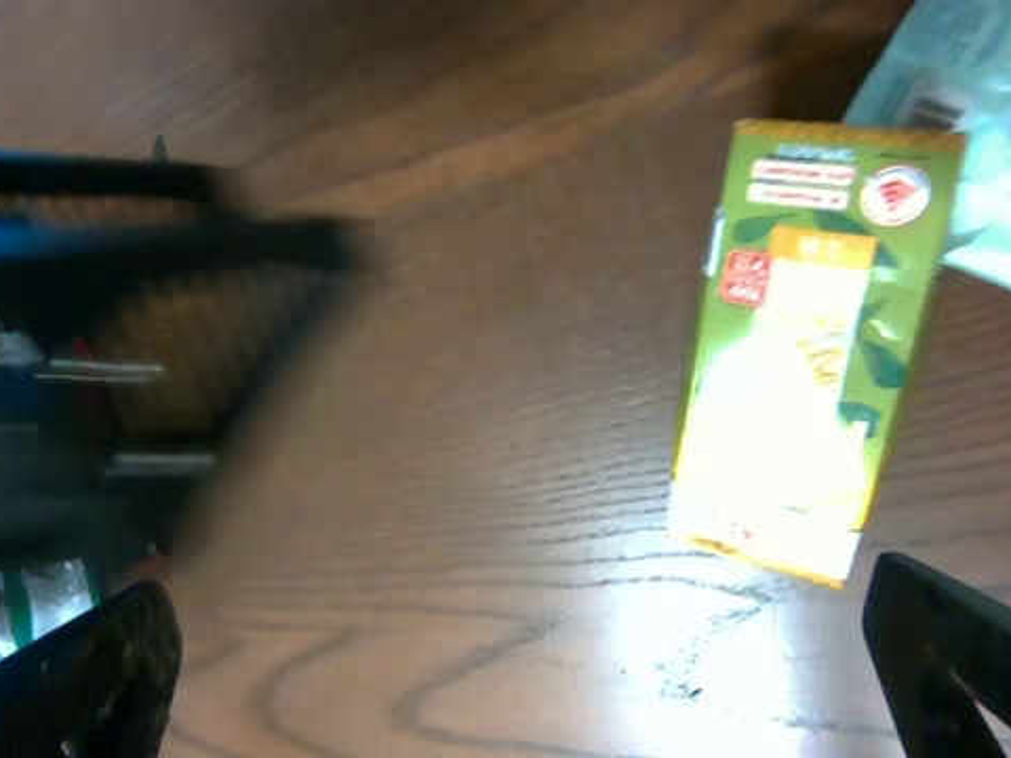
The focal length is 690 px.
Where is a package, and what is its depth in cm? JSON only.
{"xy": [839, 190], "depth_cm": 17.5}
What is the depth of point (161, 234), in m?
0.13
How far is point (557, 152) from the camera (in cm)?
25.7
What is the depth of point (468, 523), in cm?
30.1
